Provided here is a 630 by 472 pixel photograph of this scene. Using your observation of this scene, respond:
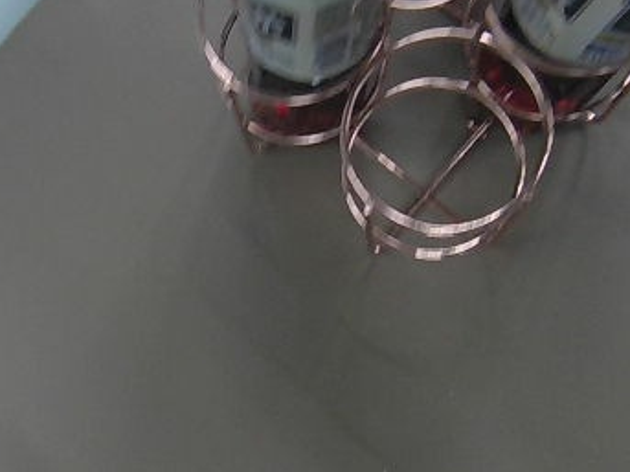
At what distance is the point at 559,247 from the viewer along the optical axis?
459 millimetres

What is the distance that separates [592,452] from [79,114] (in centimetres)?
32.9

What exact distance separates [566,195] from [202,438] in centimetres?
23.0

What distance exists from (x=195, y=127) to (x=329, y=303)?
124 mm

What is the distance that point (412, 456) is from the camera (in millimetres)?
442

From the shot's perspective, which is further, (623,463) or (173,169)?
(173,169)

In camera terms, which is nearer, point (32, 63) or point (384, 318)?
point (384, 318)

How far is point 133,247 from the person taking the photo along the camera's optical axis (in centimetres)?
46.7

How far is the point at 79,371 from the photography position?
456mm

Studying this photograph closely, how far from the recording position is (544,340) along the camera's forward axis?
0.451m

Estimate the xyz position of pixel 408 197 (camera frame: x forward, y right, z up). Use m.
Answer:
(0.466, 0.050, 0.020)

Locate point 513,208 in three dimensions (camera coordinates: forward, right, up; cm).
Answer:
(46.3, 10.4, 1.4)

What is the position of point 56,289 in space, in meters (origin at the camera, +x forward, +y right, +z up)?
(0.465, -0.144, -0.029)

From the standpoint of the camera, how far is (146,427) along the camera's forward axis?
1.475ft

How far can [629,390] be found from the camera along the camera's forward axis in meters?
0.445

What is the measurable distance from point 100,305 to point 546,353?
0.238m

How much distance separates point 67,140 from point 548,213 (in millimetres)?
266

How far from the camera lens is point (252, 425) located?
17.63 inches

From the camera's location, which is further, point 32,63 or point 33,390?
point 32,63

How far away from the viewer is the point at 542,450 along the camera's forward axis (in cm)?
44.1
